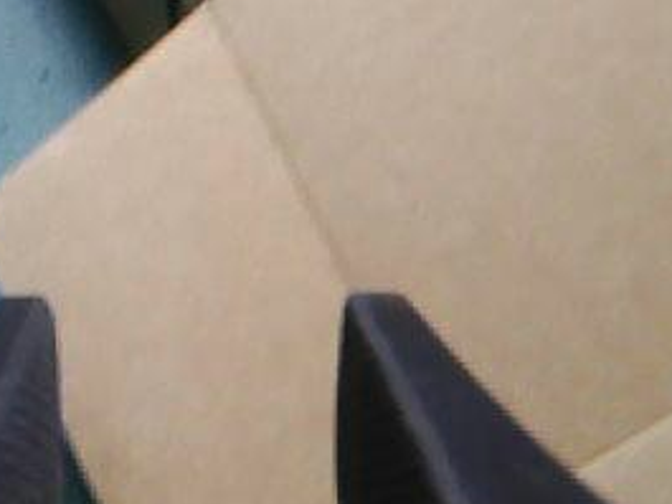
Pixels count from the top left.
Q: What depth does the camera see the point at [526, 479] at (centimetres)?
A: 9.0
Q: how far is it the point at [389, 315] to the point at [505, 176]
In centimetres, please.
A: 25.1
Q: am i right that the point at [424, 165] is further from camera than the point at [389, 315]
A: Yep.
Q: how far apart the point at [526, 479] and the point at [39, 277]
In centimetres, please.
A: 30.4
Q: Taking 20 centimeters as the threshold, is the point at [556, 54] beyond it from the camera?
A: Yep.
